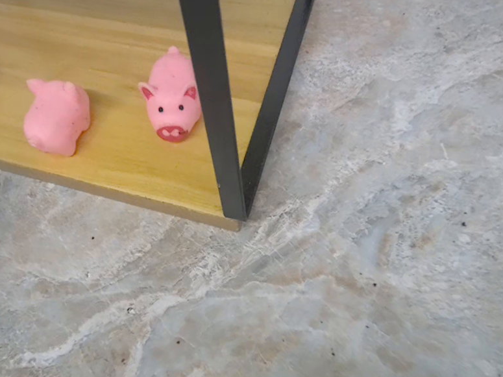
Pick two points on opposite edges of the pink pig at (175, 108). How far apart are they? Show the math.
Real size: about 4.6 cm
Opposite edges: (159, 58), (185, 137)
Size in the image = sqrt((185 - 159)^2 + (137 - 58)^2) = 83 px
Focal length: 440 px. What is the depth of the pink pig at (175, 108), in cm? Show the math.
Depth = focal length * real size / size in the image = 440 * 4.6 / 83 = 24.4 cm
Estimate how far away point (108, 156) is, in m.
0.261
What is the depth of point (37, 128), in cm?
24.8
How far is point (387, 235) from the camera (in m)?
0.234
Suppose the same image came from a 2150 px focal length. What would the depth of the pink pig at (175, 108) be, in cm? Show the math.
Depth = focal length * real size / size in the image = 2150 * 4.6 / 83 = 119.2 cm
